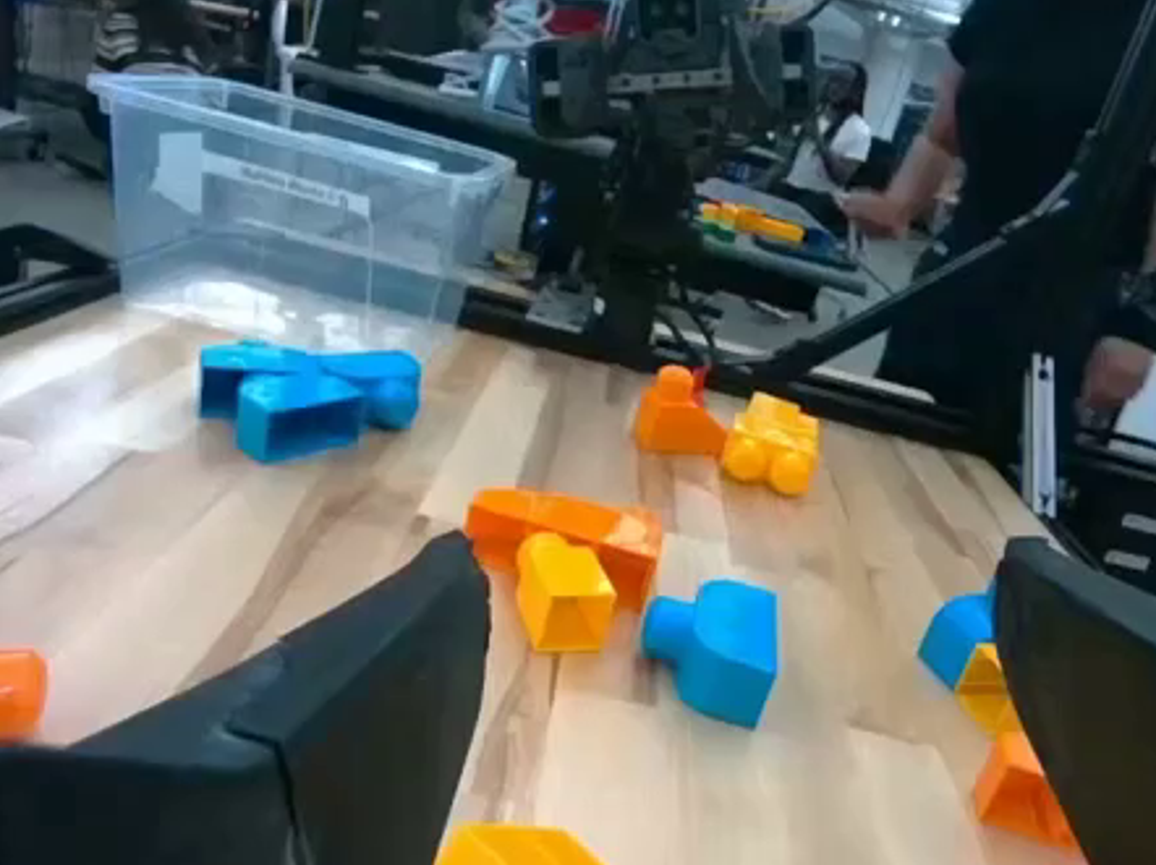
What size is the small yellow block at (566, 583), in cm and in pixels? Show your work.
Physical size: about 4.9 cm
Edge pixels: (566, 542), (566, 652)
Apparent size = 652 - 542 = 110 px
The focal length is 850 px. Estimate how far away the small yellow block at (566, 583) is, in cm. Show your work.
Distance from the camera = focal length * physical size / apparent size = 850 * 4.9 / 110 = 37.9 cm
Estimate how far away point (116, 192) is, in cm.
55.1
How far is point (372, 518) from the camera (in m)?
0.42
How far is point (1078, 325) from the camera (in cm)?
74.7
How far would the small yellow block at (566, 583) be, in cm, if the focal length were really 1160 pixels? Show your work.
Distance from the camera = focal length * physical size / apparent size = 1160 * 4.9 / 110 = 51.7 cm
